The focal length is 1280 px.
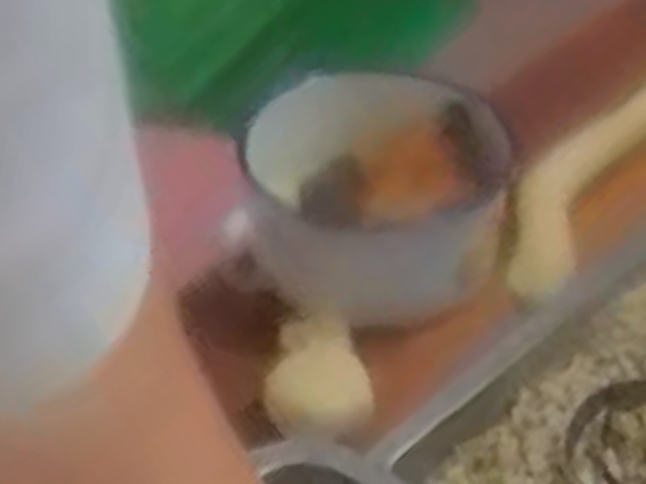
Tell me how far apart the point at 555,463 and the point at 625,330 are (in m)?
0.11

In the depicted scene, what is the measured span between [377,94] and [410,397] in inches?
7.54

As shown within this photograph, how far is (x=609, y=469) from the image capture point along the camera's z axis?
0.58m

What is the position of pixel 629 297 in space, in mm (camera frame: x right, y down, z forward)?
(162, 29, 672)

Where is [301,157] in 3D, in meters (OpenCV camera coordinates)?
(-0.013, -0.051, 0.774)

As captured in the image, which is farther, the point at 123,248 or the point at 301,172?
the point at 301,172

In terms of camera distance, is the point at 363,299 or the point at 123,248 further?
the point at 363,299

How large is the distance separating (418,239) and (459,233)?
0.085 ft

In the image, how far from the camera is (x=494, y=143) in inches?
27.86

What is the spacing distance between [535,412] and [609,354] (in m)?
0.07

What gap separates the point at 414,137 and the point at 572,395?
18.5 cm

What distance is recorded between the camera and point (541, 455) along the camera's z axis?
0.59m

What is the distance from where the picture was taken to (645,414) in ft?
2.03

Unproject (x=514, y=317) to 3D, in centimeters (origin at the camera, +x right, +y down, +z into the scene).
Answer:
(10.2, 4.0, 68.1)

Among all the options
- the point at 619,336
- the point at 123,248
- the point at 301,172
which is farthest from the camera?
the point at 301,172

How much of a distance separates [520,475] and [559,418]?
0.144 feet

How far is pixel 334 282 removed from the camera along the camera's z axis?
679 millimetres

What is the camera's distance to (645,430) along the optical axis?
24.13 inches

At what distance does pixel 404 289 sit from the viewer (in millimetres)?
683

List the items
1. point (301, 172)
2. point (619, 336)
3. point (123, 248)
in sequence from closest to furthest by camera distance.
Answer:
point (123, 248) < point (619, 336) < point (301, 172)

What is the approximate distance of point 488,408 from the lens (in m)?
0.62

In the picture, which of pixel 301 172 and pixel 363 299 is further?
pixel 301 172

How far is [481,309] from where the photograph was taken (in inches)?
26.66
